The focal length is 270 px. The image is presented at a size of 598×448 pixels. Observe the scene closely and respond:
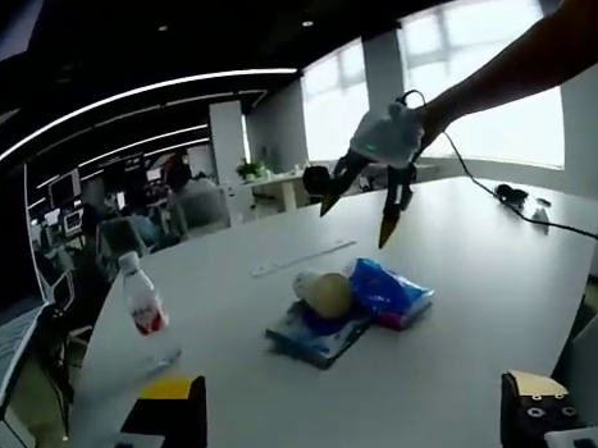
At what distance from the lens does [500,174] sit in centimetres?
195.6

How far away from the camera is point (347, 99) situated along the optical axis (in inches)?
146.52

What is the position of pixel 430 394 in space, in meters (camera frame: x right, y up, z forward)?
(0.137, -0.182, 0.222)

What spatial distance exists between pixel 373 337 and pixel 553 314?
30.8 centimetres

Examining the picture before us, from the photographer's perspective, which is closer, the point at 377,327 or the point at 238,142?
the point at 377,327

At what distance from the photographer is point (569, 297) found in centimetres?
28.5

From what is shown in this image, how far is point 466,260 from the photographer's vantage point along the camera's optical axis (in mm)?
513

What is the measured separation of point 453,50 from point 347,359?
3.030 meters

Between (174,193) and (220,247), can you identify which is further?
(174,193)

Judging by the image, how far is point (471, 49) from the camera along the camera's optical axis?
185.9cm

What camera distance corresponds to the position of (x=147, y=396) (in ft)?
0.260

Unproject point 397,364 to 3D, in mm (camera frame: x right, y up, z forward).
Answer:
(117, -170, 282)

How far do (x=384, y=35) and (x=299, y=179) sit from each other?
2414 millimetres

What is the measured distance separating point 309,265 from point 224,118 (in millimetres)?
5680

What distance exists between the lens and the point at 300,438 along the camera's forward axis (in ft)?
0.679

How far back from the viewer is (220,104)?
538.8 cm

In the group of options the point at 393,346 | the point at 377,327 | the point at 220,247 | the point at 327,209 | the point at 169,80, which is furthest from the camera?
the point at 169,80

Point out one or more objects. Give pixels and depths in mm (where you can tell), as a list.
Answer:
- white counter [473,333]: 295 mm
- paper cup [325,291]: 377 mm
- water bottle [142,305]
